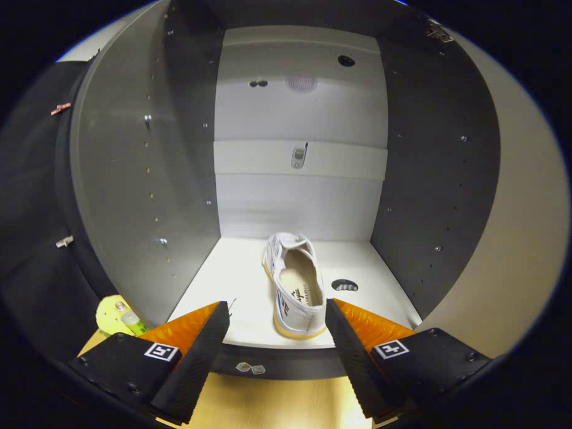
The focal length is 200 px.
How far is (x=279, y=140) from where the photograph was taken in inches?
14.08

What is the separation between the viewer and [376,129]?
34.1 centimetres

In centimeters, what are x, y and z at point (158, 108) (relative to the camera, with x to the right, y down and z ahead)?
(-14.1, -13.8, 16.3)

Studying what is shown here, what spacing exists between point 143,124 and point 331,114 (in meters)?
0.317

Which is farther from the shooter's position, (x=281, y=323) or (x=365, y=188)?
(x=365, y=188)

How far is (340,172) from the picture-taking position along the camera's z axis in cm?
37.9

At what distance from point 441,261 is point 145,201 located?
359 millimetres

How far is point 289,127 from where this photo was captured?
348 mm

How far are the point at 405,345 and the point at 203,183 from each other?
1.188 ft

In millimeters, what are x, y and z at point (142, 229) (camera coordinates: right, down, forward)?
(-146, 17, 170)

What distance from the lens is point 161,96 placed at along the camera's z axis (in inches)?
6.32

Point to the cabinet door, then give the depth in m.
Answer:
[118,154], 0.122 m

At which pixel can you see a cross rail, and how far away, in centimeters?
(299,159), 37.1 centimeters

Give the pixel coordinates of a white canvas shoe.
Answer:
(296, 285)

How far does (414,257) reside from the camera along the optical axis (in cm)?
26.4

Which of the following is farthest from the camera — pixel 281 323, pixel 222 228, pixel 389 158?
pixel 222 228

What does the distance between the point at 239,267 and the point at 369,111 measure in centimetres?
42.0

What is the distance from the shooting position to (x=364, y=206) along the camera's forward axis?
1.343 feet

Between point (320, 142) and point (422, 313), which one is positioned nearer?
point (422, 313)

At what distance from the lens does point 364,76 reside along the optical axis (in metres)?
0.294
